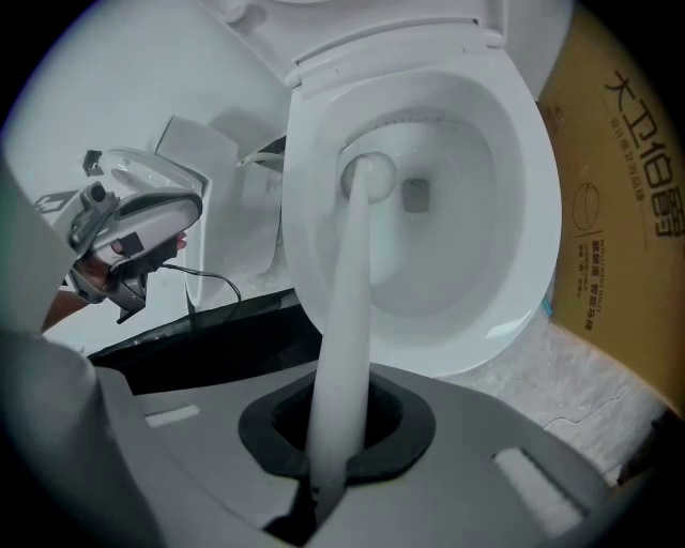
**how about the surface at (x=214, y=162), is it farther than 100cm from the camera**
No.

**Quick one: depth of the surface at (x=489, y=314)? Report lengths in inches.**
4.6

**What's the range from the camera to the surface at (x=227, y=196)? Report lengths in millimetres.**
519

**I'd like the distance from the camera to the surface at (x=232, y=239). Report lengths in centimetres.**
60.2

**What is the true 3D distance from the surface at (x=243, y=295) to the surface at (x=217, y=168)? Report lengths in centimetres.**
71.7

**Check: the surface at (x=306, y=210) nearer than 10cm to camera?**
No.

